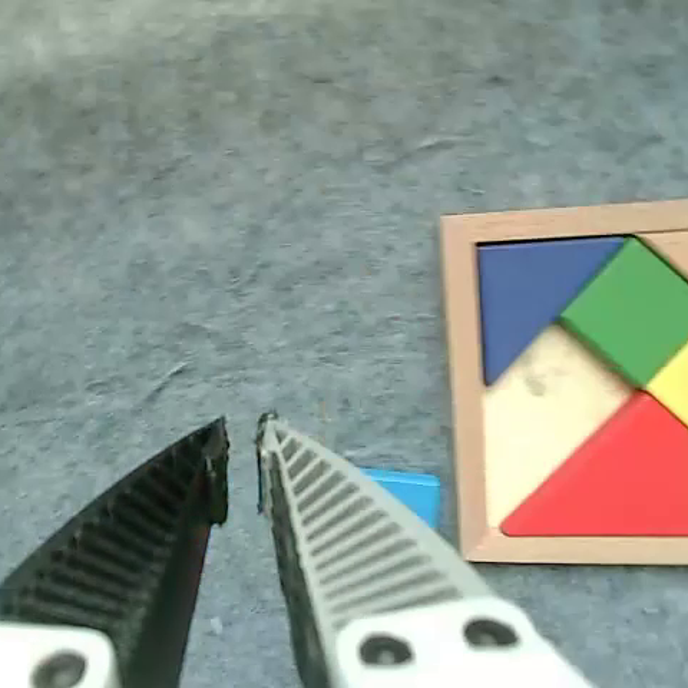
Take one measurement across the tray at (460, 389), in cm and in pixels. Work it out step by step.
Physical span ≈ 12.2 cm
Edge pixels: (577, 207), (577, 564)
Apparent span = 564 - 207 = 357 px
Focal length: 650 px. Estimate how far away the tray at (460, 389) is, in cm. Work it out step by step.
Depth = focal length * physical span / apparent span = 650 * 12.2 / 357 = 22.2 cm
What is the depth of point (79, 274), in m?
0.243
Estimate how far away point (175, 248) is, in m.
0.237
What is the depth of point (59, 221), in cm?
24.1
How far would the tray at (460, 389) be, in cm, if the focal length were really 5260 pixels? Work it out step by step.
Depth = focal length * physical span / apparent span = 5260 * 12.2 / 357 = 179.8 cm
